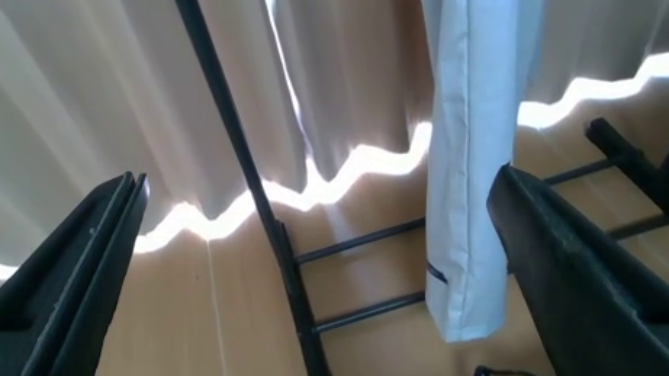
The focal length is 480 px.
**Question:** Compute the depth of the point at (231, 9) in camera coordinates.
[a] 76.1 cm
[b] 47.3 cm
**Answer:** [a] 76.1 cm

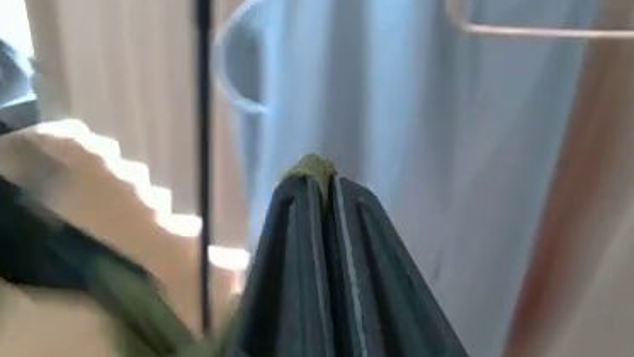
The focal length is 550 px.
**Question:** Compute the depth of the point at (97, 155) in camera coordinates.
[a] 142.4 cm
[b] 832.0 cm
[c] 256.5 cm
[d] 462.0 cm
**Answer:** [a] 142.4 cm

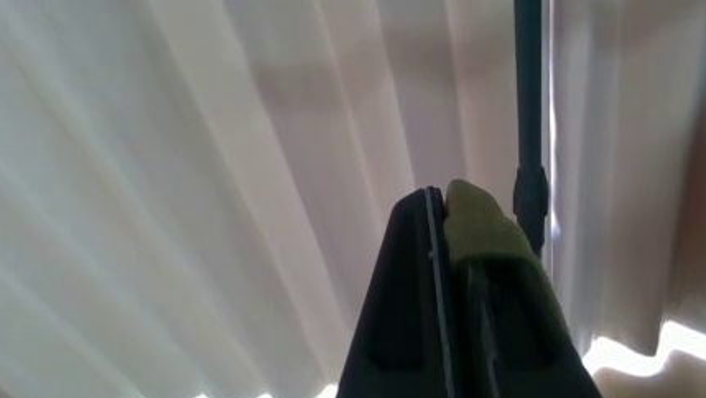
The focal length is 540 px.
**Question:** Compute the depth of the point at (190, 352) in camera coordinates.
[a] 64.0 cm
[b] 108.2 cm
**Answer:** [b] 108.2 cm

